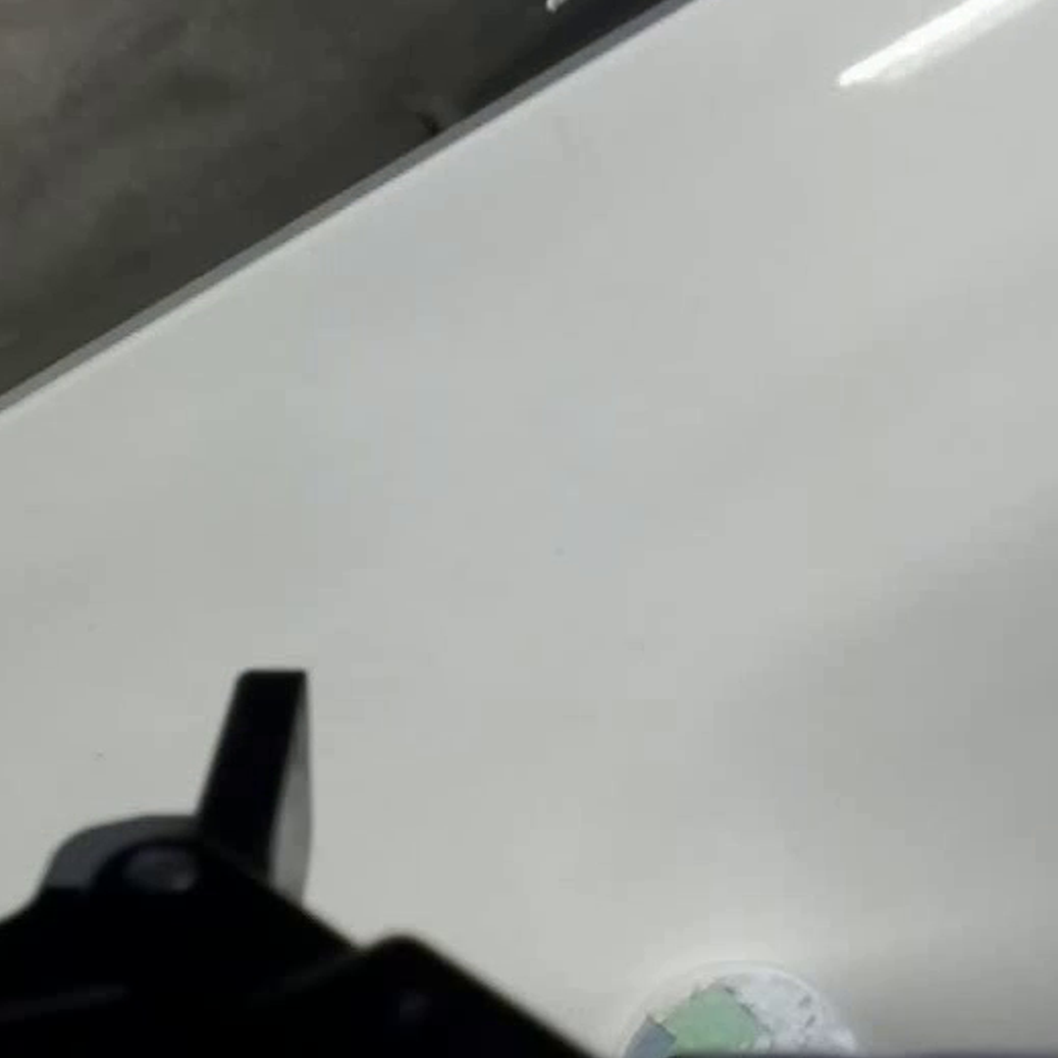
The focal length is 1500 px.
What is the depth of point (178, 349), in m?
0.321
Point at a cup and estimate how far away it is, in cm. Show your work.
Location: (736, 1014)
Edge pixels: (638, 1022), (827, 1004)
Apparent size = sqrt((827 - 638)^2 + (1022 - 1004)^2) = 190 px
True size ≈ 4.8 cm
Depth = focal length * true size / apparent size = 1500 * 4.8 / 190 = 37.9 cm
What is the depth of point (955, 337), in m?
0.329
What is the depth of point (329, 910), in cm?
36.7
